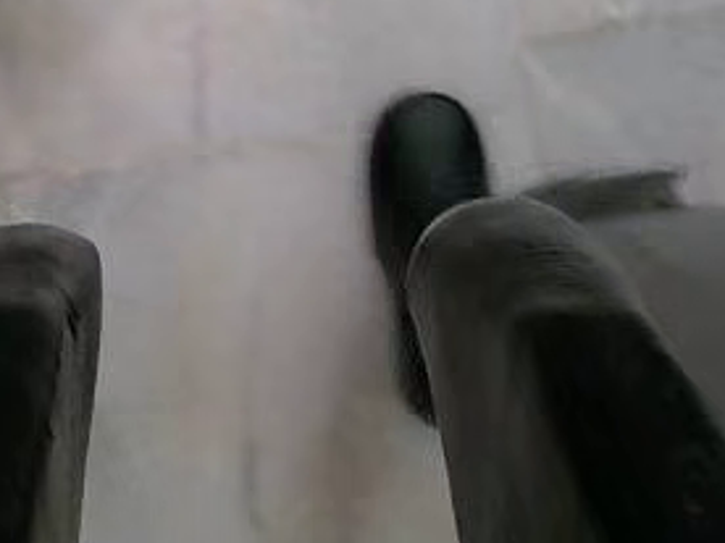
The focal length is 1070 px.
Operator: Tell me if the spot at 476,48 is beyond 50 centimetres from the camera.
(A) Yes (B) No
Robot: (A) Yes
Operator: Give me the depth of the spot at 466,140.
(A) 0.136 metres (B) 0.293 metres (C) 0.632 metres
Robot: (C) 0.632 metres
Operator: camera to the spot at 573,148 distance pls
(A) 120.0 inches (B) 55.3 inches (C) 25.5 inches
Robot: (C) 25.5 inches
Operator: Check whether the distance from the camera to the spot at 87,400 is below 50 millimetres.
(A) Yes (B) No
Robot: (B) No
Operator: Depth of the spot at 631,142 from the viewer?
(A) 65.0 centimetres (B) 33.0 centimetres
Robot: (A) 65.0 centimetres
